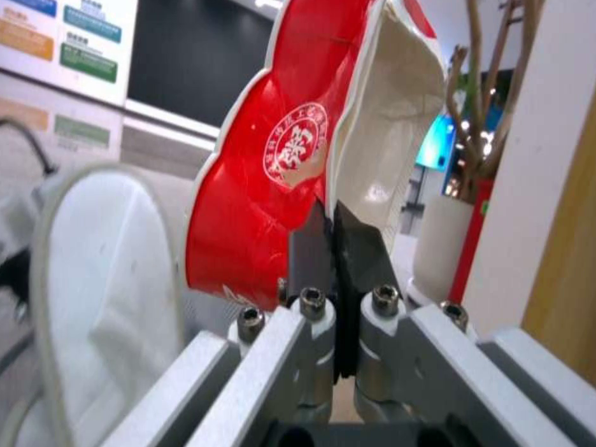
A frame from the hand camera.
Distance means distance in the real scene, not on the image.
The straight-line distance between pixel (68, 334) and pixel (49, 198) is 8.2 cm.
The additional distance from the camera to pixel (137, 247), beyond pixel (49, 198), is 3.8 cm.
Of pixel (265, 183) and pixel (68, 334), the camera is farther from pixel (68, 334).
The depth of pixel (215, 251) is 16.3 cm.
